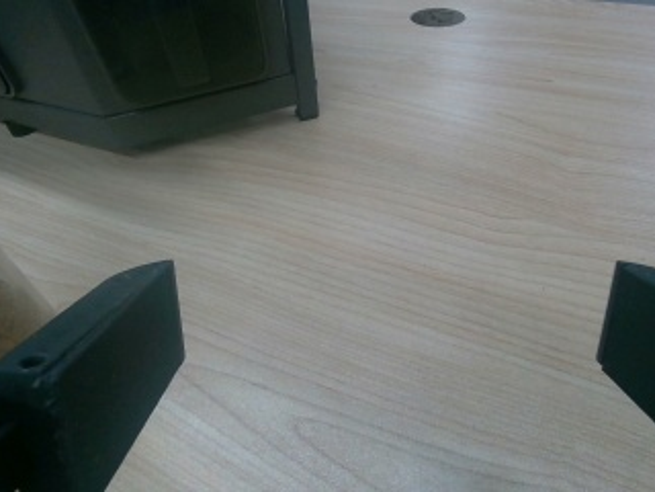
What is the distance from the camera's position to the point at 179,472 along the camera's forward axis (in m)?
0.097

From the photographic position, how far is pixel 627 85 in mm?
217

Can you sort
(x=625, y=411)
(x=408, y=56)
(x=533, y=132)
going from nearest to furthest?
1. (x=625, y=411)
2. (x=533, y=132)
3. (x=408, y=56)

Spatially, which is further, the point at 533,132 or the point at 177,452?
the point at 533,132

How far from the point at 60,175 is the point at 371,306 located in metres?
0.150

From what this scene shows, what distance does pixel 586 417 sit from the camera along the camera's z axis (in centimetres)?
9.7

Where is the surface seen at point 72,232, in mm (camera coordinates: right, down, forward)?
(-91, -5, 163)

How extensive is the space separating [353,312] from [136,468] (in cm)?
6.3

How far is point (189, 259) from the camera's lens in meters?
0.148

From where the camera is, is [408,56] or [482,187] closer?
[482,187]

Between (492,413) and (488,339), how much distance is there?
20 millimetres

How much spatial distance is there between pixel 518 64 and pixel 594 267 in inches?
6.42

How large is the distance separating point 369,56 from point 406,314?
20.1 centimetres

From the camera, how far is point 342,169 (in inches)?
7.07

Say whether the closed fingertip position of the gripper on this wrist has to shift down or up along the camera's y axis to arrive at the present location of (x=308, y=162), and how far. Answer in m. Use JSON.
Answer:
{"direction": "up", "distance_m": 0.041}

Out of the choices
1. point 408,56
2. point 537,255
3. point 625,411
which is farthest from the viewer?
point 408,56

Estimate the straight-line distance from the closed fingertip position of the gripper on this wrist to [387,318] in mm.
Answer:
18

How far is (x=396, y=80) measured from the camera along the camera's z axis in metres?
0.241

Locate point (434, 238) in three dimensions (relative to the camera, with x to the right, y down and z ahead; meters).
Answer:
(0.035, -0.002, 0.145)

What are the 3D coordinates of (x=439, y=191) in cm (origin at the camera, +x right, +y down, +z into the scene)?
(4.2, -2.0, 16.4)

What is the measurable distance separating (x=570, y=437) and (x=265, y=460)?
2.62 inches

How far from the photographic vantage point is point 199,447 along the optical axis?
100mm

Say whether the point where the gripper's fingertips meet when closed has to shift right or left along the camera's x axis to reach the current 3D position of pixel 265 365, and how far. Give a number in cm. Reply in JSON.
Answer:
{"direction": "left", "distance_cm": 3.0}

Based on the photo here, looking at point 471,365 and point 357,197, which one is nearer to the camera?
point 471,365

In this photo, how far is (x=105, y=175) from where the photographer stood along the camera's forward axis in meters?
0.190

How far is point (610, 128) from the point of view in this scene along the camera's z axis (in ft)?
0.615

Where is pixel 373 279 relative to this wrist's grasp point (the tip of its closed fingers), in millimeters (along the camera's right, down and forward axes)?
(0, 4, 22)
